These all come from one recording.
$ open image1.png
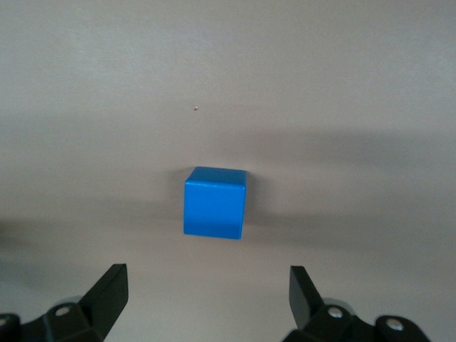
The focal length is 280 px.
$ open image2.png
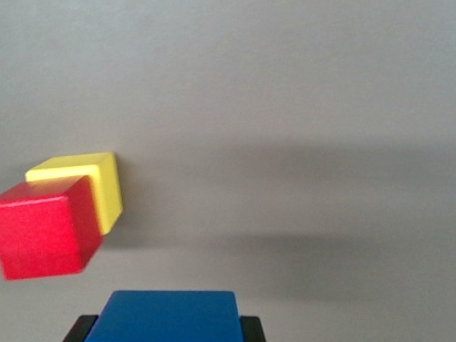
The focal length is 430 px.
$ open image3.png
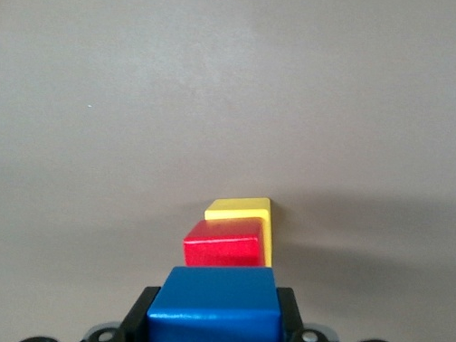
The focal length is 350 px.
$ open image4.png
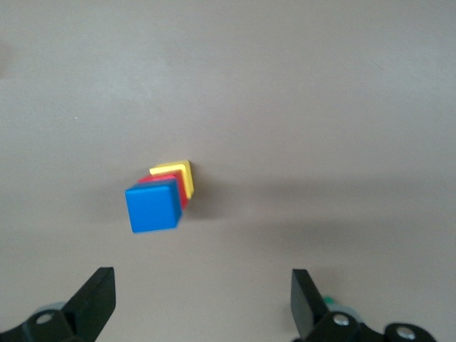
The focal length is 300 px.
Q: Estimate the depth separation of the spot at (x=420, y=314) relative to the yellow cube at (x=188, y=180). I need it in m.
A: 0.067 metres
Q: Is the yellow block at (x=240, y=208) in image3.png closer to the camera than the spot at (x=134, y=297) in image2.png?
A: Nope
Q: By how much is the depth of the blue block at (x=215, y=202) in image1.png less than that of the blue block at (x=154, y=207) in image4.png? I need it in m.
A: 0.097 metres
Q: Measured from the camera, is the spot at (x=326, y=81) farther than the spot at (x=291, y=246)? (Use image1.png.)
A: Nope
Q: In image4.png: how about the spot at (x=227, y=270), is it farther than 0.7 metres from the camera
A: Nope
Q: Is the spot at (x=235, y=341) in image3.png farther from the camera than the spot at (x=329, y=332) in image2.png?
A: Nope
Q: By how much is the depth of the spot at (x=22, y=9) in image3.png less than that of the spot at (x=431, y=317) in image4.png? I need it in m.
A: 0.183 metres
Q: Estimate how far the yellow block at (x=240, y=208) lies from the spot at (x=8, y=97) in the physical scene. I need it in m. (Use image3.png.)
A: 0.245 metres
